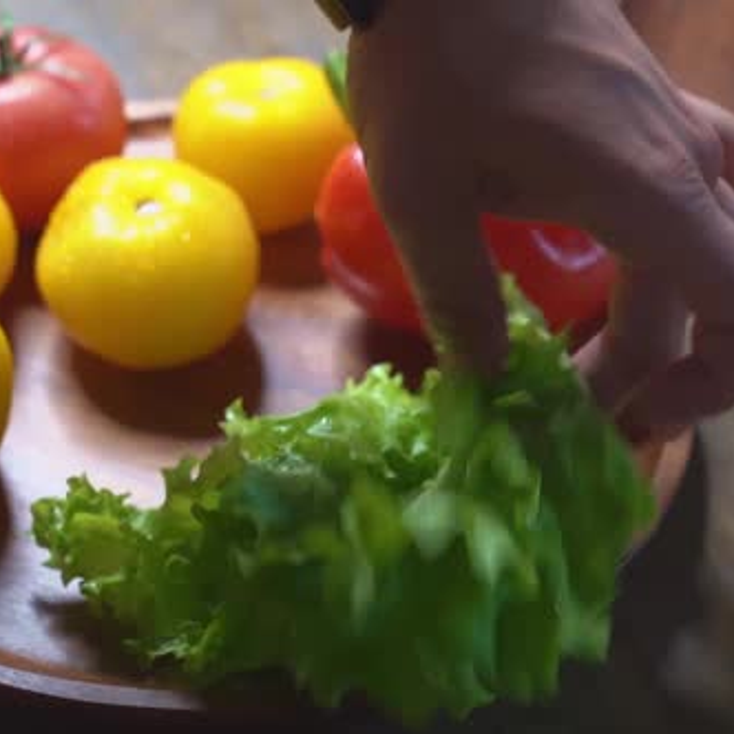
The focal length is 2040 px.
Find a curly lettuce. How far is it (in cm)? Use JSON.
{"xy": [379, 540], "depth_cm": 52.6}
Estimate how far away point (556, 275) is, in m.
0.685
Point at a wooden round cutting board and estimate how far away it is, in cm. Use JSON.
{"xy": [58, 432], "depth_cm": 67.6}
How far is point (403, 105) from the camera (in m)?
0.498
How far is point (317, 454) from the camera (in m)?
0.562
